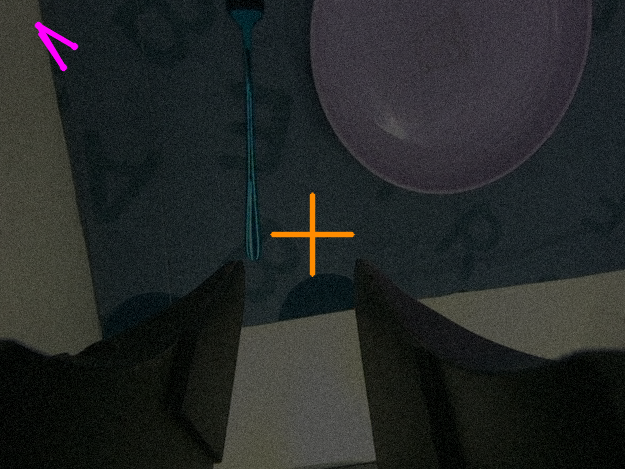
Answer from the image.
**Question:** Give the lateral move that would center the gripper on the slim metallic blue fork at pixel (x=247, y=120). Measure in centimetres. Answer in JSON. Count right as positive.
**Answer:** {"right_cm": -3.4}

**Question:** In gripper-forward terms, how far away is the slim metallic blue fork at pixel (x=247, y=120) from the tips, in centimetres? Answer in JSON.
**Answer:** {"estimate_cm": 14.3}

